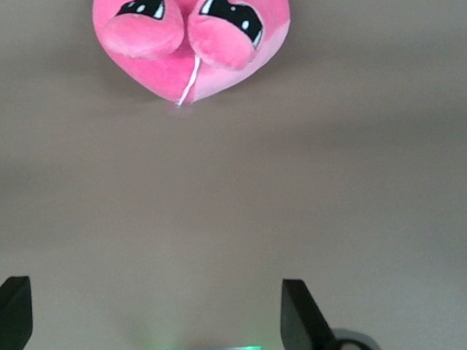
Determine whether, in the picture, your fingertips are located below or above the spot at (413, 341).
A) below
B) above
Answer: B)
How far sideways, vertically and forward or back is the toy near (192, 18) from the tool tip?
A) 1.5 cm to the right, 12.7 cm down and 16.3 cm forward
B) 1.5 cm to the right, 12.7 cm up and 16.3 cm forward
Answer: B)
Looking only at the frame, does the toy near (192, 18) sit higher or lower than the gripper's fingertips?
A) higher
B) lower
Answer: A)
